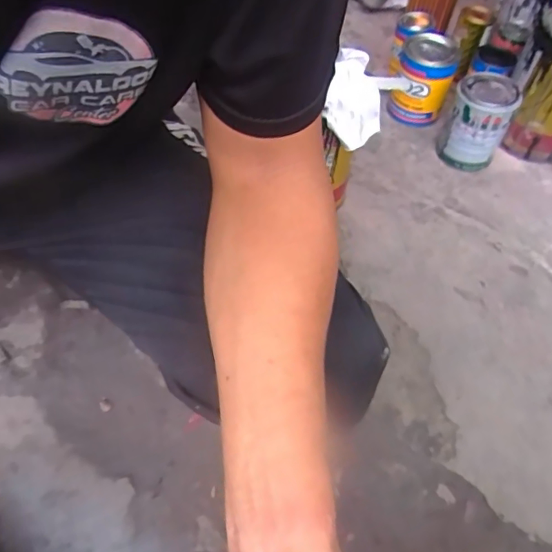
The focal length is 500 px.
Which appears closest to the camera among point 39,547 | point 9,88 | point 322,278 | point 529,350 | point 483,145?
point 9,88

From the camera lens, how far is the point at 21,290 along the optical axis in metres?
0.683

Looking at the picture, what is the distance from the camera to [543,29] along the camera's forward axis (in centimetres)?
79.6

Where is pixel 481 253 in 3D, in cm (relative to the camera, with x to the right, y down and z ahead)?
(33.0, -3.6, 80.2)

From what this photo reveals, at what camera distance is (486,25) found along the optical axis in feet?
3.166

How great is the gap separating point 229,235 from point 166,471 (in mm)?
393

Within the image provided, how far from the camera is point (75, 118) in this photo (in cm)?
28.5

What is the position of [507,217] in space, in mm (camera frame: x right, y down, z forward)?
(392, -99, 844)

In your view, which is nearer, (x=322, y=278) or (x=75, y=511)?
(x=322, y=278)

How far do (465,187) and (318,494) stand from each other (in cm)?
75.2

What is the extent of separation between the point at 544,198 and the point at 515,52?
27.2cm

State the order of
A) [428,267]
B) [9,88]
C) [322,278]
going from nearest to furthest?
1. [9,88]
2. [322,278]
3. [428,267]

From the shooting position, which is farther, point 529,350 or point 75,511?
point 529,350

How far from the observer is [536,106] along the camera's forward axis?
0.842 meters

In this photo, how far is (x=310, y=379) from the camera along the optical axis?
0.287 m

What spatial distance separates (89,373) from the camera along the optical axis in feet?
2.148

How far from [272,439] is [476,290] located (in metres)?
0.588

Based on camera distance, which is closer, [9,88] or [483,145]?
[9,88]

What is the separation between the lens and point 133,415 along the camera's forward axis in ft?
2.094

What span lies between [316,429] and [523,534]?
1.455 ft

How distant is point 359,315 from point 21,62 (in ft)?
0.944

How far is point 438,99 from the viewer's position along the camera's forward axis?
37.11 inches

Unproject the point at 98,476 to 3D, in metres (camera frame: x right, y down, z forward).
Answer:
(-0.207, 0.233, 0.580)
